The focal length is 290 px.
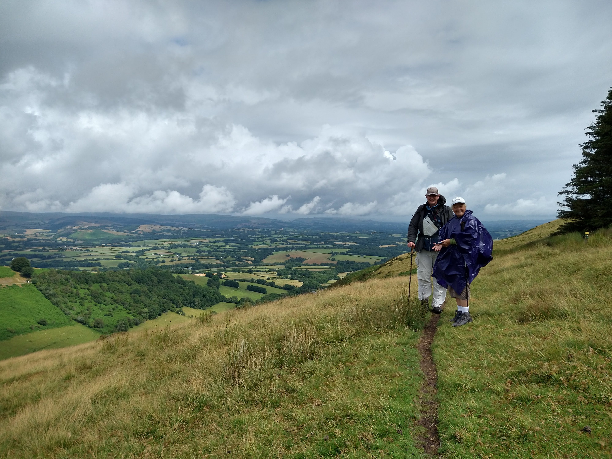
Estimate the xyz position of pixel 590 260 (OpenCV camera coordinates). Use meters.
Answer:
(7.47, 0.82, 7.53)

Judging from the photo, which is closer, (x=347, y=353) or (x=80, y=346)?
(x=347, y=353)

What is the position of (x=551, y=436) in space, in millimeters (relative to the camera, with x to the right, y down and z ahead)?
(2109, 1777, 2461)

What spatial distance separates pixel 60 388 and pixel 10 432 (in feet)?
9.91

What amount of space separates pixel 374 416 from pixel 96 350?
35.6ft

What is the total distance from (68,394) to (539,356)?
26.5 ft

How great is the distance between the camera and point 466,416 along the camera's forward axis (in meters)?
2.96

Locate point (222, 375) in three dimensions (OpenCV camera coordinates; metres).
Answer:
(-1.48, 2.61, 5.12)

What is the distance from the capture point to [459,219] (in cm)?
600

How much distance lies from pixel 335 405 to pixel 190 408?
2.27 metres

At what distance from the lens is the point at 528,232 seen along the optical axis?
32656mm

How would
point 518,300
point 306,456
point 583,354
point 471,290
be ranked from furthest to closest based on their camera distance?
1. point 471,290
2. point 518,300
3. point 583,354
4. point 306,456

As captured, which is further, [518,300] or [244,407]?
[518,300]

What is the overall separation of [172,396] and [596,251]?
11.8 meters

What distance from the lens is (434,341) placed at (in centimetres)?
526

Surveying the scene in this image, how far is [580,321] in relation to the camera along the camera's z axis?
4199mm

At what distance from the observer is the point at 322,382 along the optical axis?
4.27 meters

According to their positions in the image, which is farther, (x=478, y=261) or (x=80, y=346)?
(x=80, y=346)

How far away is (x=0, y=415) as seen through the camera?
20.9ft

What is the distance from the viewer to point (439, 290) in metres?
6.77

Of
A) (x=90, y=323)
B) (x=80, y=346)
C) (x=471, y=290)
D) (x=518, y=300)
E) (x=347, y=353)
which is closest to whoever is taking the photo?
(x=347, y=353)

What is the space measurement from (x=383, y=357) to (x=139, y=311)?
8021 cm

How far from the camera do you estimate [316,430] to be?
323cm
